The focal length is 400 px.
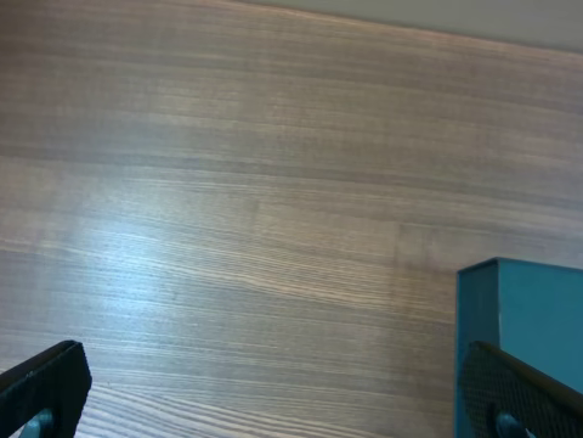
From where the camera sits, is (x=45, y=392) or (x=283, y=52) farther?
(x=283, y=52)

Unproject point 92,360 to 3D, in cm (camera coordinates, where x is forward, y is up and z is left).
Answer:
(39.5, -14.5, 20.4)

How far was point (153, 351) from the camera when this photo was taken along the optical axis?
401 mm

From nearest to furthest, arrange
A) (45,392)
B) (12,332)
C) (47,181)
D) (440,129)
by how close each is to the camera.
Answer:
1. (45,392)
2. (12,332)
3. (47,181)
4. (440,129)

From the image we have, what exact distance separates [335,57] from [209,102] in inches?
6.92

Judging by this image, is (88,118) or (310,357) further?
(88,118)

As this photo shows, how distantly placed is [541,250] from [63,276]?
0.536 meters

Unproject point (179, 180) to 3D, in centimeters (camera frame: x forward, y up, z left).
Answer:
(45.7, 4.5, 13.2)

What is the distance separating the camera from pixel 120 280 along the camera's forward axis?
0.419m

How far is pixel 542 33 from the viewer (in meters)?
0.526

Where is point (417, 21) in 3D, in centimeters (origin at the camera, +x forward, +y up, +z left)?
(53.2, 26.5, -16.8)

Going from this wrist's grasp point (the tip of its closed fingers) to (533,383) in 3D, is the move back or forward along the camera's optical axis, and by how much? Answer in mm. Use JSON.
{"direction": "back", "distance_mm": 23}

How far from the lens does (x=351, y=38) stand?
1.733ft

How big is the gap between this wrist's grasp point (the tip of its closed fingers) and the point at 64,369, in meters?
0.046

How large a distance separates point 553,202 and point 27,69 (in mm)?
671

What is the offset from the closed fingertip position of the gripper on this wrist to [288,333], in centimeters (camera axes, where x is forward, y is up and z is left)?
(32.0, -8.7, -0.1)

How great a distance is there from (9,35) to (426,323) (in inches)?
24.80

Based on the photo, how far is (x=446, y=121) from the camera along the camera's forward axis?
0.500 m

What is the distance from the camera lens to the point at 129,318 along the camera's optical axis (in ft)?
1.341

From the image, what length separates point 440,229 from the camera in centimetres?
45.9

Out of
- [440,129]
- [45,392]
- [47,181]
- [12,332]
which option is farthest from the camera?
[440,129]

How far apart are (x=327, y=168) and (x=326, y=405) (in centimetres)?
25.9

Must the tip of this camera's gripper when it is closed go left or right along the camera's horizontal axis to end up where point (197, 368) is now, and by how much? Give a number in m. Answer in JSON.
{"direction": "left", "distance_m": 0.092}

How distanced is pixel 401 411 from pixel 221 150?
0.346m

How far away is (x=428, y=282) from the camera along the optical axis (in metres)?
0.440

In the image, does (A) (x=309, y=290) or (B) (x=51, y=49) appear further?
(B) (x=51, y=49)

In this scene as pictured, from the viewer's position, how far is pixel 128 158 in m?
0.460
